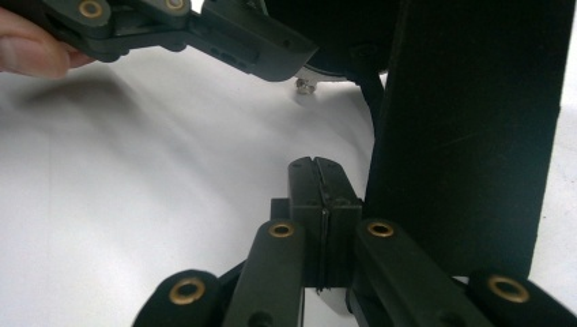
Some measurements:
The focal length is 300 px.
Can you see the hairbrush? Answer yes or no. No
Locate the black back stand with one point. column 470, row 136
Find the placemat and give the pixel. I can't see the placemat here.
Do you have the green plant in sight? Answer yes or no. No
